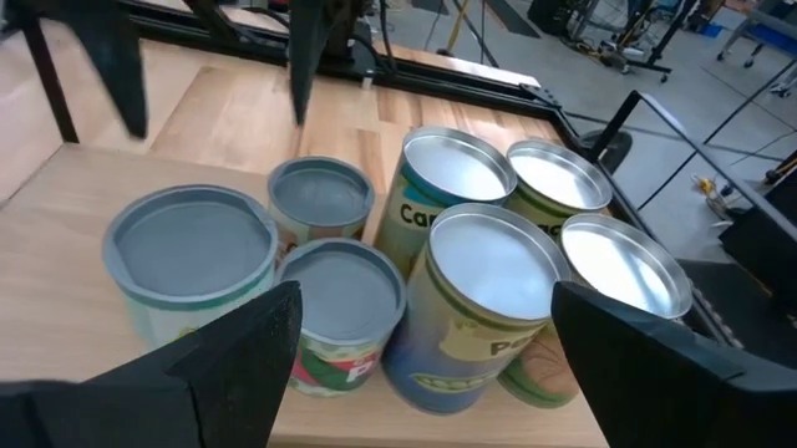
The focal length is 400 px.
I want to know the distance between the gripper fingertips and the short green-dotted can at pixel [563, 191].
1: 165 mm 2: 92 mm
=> 1
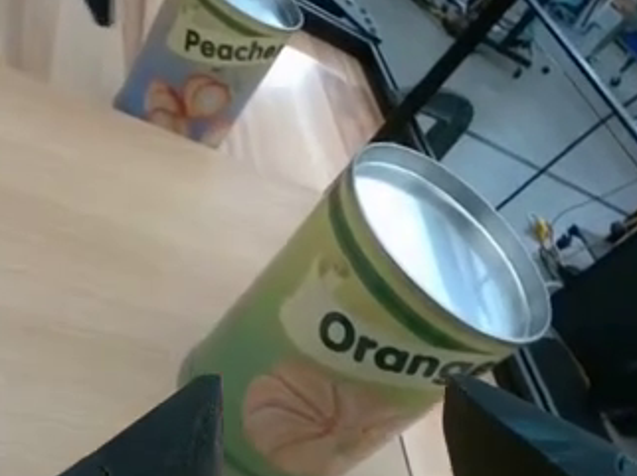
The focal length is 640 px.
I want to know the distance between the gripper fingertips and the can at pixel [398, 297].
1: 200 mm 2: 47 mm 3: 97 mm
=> 2
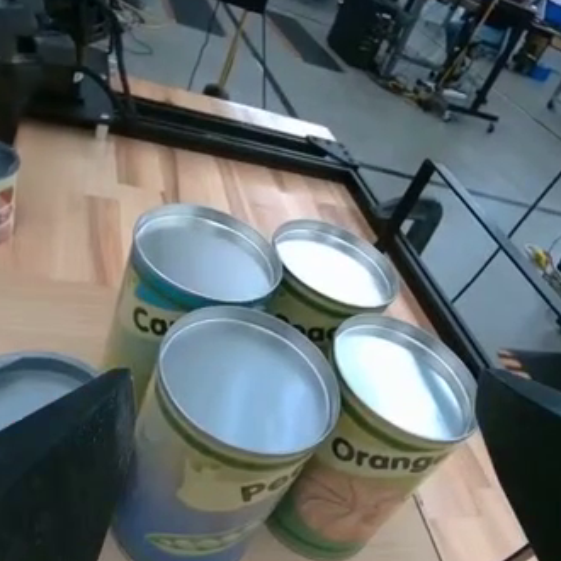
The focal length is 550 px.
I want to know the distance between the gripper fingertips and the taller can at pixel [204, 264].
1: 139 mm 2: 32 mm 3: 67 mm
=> 1
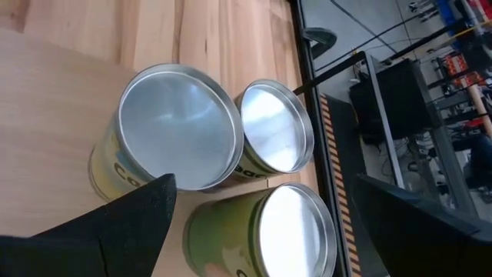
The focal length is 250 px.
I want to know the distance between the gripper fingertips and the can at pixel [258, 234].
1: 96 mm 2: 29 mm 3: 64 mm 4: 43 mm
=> 4
